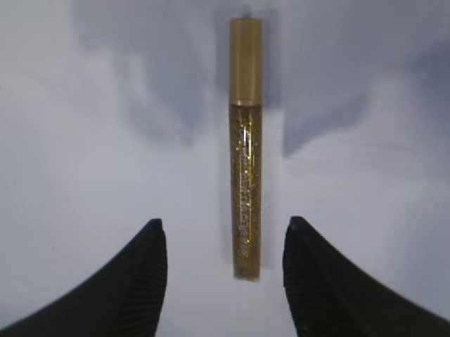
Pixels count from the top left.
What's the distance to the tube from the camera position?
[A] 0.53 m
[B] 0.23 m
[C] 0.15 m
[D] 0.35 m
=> [C]
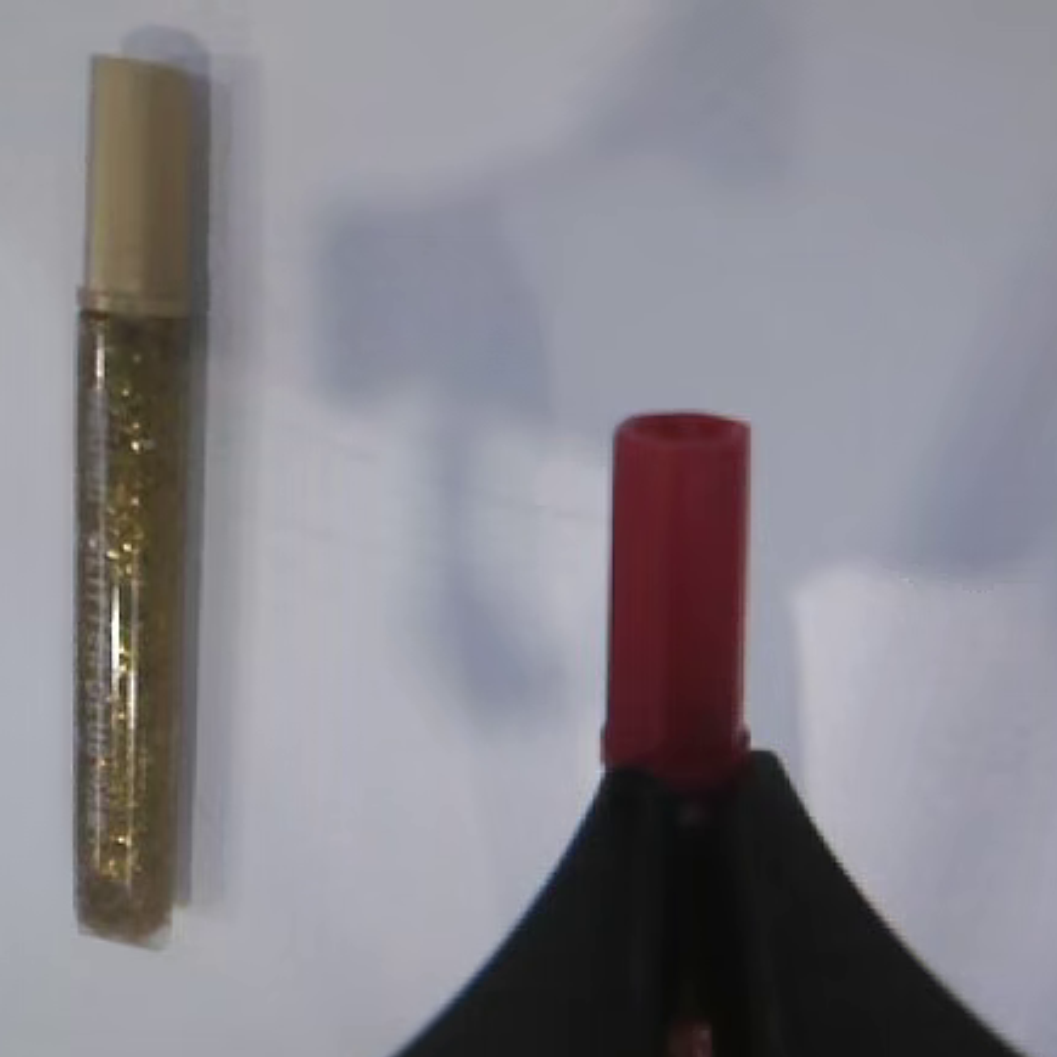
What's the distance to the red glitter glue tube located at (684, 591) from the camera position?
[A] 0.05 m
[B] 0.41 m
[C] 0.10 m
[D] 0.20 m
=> [C]
